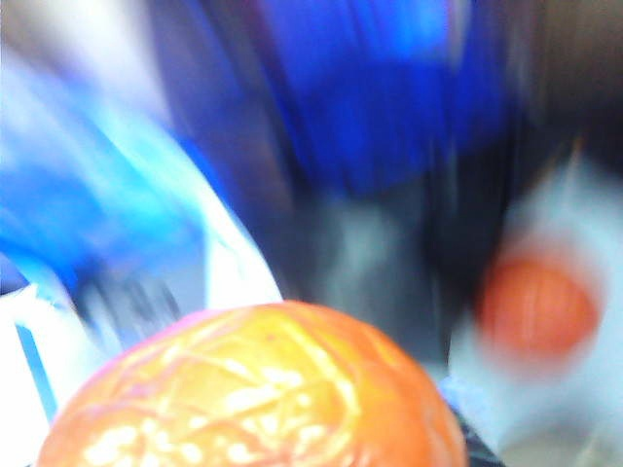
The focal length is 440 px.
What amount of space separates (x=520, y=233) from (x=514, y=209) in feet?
0.059

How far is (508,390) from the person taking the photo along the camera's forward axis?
10.84 inches

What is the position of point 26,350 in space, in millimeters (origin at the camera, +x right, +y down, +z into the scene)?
(-278, 114, 425)

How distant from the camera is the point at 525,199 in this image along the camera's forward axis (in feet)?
1.021

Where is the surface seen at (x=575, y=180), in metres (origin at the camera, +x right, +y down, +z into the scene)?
(0.178, -0.035, 0.305)

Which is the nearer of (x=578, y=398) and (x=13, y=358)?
(x=578, y=398)

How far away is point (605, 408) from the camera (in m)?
0.250

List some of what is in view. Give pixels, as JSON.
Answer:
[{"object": "table orange", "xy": [535, 306]}]

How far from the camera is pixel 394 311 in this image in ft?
1.035

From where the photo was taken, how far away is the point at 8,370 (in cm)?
42.3

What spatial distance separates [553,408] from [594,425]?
22mm

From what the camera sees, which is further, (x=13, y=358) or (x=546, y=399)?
(x=13, y=358)

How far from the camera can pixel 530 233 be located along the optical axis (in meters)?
0.302

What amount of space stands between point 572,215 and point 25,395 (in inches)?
18.83

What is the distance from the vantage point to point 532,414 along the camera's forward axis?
265 millimetres

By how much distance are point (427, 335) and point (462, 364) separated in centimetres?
2.8

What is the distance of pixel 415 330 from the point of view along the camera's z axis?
1.007 feet
